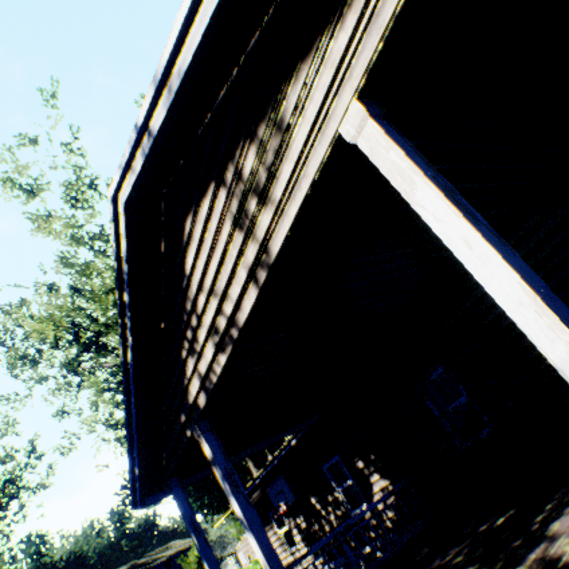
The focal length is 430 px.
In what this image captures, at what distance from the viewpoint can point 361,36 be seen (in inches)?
111

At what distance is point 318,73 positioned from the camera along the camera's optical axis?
3160mm

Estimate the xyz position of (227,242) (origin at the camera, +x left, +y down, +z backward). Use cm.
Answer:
(58, -42, -460)

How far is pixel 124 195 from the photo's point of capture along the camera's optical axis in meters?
5.23

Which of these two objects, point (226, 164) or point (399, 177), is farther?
point (226, 164)

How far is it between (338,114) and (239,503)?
5.06 metres

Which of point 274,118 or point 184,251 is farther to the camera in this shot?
point 184,251

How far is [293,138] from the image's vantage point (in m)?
3.49

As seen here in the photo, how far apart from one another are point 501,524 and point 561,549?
2.22 meters

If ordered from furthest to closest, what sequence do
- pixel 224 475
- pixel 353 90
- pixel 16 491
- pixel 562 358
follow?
pixel 16 491 > pixel 224 475 > pixel 353 90 > pixel 562 358

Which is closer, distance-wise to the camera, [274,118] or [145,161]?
[274,118]

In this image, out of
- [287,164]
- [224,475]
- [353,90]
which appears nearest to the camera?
[353,90]

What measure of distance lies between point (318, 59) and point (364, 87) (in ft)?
1.53

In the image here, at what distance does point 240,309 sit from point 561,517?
4363 millimetres

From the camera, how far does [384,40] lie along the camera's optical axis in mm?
2687

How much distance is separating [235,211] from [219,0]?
173 cm

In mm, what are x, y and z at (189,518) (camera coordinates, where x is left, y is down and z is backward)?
(1722, 4296, -7632)

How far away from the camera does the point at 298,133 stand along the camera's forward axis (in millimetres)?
3432

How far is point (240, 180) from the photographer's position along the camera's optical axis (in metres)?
4.19

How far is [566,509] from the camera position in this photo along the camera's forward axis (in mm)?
4608

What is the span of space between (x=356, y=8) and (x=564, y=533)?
16.7ft

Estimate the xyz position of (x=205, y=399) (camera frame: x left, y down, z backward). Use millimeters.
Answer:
(1059, 1582, -5833)

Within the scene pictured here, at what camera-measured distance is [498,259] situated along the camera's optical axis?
7.55 feet
